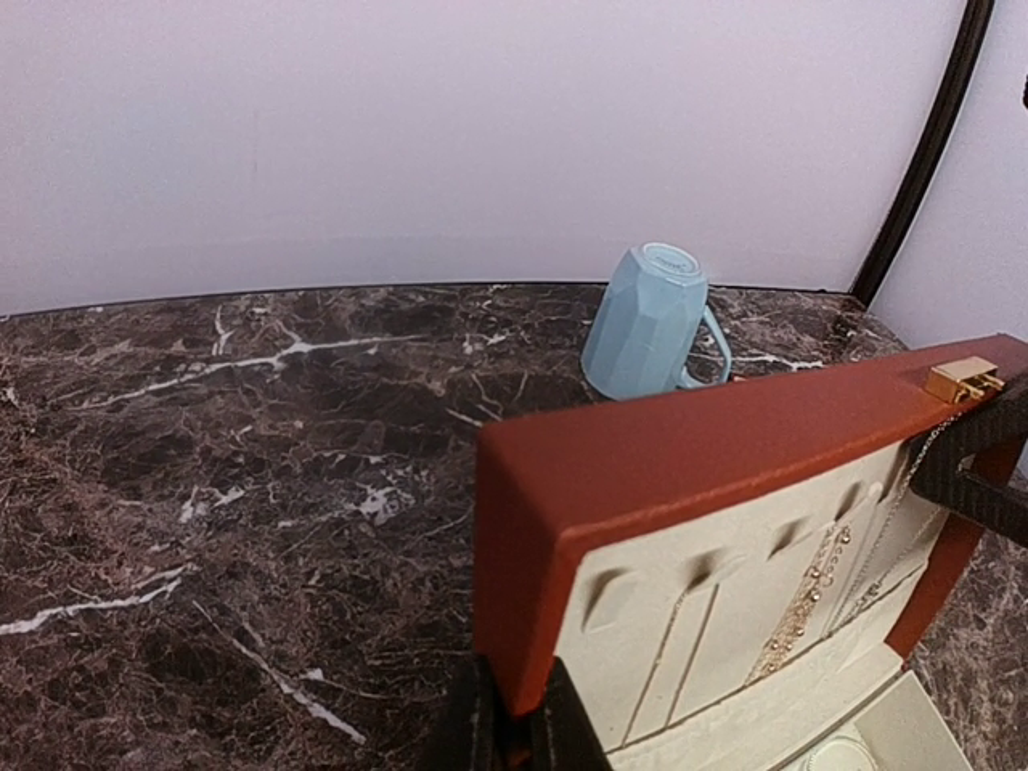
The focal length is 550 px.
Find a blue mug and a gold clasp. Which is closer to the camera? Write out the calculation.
Blue mug: at (654, 305), depth ≈ 37.2 cm
Gold clasp: at (969, 378), depth ≈ 10.2 cm
Compare the depths: 10.2 < 37.2
Answer: gold clasp
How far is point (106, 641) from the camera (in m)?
0.21
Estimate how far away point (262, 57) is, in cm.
35.8
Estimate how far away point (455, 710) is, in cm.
7.2
